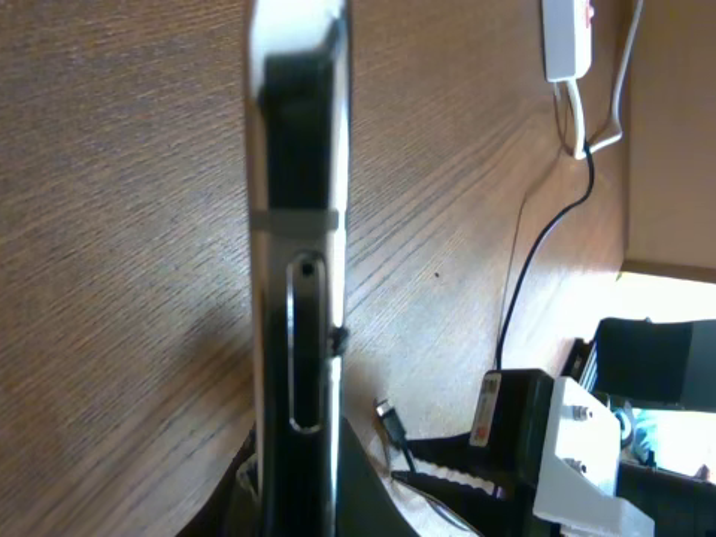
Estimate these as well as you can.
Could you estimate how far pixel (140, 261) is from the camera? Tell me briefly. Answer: Roughly 14.7 cm.
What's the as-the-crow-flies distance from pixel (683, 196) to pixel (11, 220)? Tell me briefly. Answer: Close to 90.1 cm.
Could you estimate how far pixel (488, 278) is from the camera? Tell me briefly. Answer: Estimated at 37.9 cm.
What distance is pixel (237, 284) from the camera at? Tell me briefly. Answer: 18.0 cm, roughly.
